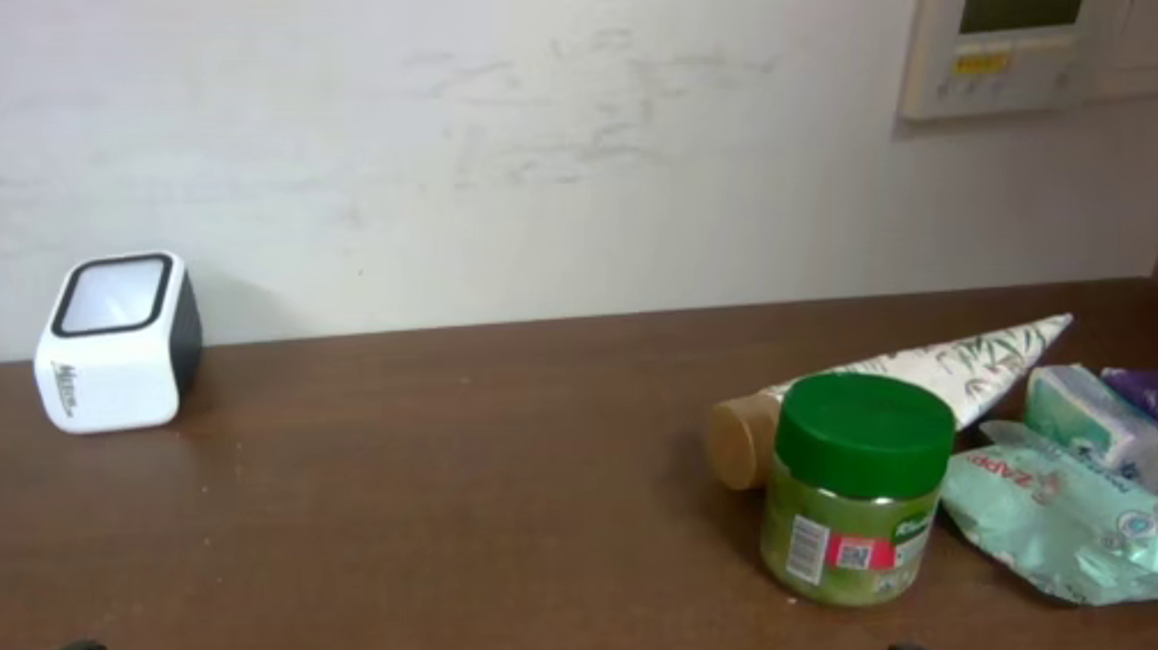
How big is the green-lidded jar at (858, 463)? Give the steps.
Physical size ~ 9.9 cm
Edge pixels: (831, 604), (876, 378)
Apparent size = sqrt((876 - 831)**2 + (604 - 378)**2) = 230 px
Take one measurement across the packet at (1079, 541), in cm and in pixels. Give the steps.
Physical size ~ 5.6 cm
Edge pixels: (1054, 593), (1113, 474)
Apparent size = sqrt((1113 - 1054)**2 + (593 - 474)**2) = 133 px
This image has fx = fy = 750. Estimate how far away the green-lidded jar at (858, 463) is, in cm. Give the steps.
Distance = focal length * physical size / apparent size = 750 * 9.9 / 230 = 32.3 cm
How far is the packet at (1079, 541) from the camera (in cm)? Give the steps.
Distance = focal length * physical size / apparent size = 750 * 5.6 / 133 = 31.6 cm
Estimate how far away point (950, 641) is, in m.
0.302
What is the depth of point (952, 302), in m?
0.602
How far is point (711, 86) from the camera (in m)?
0.546
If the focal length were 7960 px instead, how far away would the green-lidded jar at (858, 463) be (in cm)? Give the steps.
Distance = focal length * physical size / apparent size = 7960 * 9.9 / 230 = 342.6 cm
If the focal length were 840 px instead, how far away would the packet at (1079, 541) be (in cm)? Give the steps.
Distance = focal length * physical size / apparent size = 840 * 5.6 / 133 = 35.4 cm
